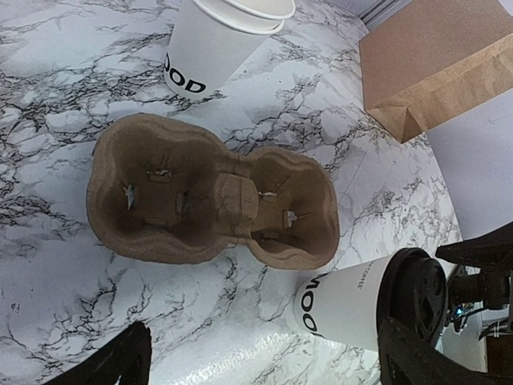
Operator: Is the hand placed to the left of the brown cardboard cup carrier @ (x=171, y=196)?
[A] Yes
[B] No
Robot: B
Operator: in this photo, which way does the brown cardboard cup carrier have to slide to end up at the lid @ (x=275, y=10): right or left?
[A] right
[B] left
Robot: A
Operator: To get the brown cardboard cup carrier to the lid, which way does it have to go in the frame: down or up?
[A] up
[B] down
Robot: A
